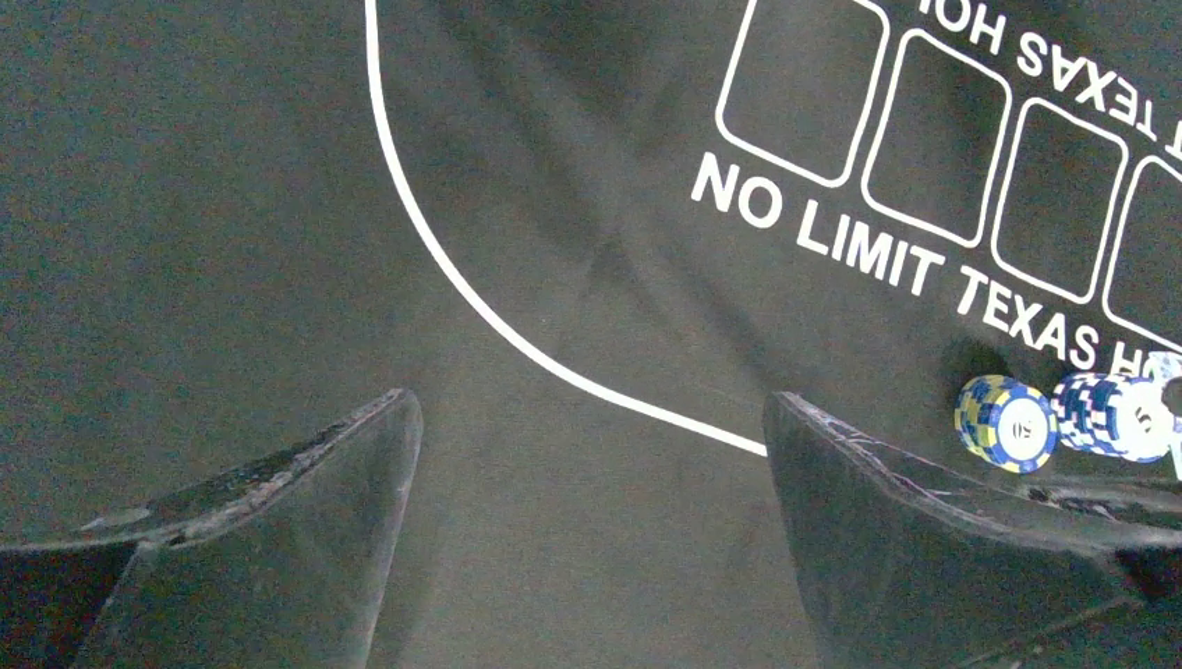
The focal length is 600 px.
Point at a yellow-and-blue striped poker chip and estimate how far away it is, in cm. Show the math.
Position in the image: (1002, 417)
Opposite edges: (987, 461), (1025, 385)
Size in the image = √((1025 - 987)² + (461 - 385)²) = 85 px
Actual size ≈ 4.0 cm
Depth = focal length × actual size / size in the image = 600 × 4.0 / 85 = 28.2 cm
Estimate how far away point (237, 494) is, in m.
0.086
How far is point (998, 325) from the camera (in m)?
0.296
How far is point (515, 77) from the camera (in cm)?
24.1
